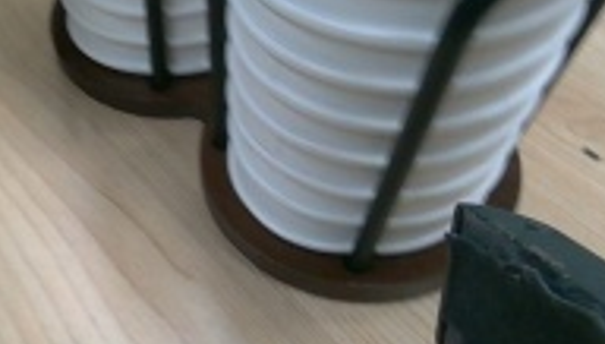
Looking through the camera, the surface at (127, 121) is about 26 centimetres away.
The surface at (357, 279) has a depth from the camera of 22 centimetres.
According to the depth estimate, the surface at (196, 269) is 23 centimetres from the camera.
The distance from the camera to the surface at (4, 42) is 29 centimetres.
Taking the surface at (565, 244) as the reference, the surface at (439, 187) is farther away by 10 centimetres.
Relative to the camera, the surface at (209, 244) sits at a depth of 23 centimetres.
